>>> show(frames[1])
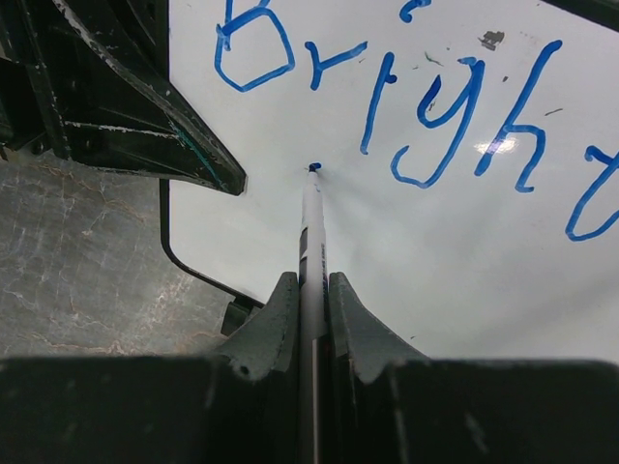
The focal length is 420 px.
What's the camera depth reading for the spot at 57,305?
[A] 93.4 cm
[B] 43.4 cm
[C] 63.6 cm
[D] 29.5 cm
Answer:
D
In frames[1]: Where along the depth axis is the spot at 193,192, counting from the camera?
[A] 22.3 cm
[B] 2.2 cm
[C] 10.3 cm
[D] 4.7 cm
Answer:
A
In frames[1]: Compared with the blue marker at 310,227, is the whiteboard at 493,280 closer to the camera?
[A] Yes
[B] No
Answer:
B
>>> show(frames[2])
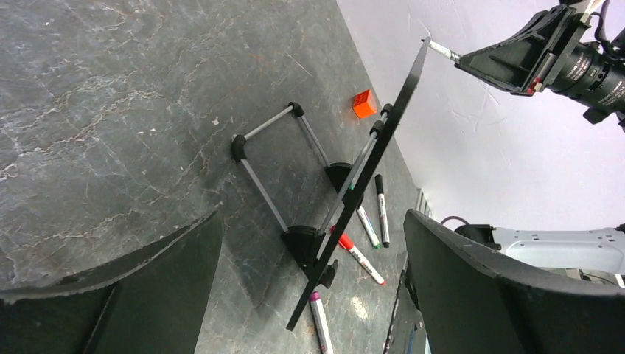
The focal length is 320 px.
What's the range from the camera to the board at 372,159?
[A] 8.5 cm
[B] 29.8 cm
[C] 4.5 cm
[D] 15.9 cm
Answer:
D
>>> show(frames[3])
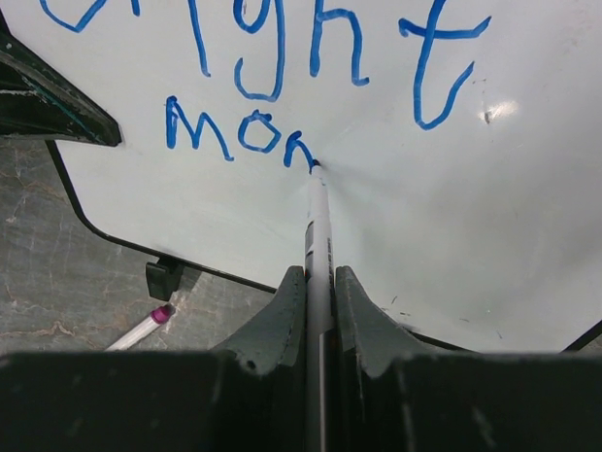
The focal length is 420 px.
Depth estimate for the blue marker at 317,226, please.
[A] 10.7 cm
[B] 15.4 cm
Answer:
B
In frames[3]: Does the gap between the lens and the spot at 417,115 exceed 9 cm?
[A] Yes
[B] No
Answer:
A
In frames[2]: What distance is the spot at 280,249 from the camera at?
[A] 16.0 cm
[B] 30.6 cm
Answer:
B
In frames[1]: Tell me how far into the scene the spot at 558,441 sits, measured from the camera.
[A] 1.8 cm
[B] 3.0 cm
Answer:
B
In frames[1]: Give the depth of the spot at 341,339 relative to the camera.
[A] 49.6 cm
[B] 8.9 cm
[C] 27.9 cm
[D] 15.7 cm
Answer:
B
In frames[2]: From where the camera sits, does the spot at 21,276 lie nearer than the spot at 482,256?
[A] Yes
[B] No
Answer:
B
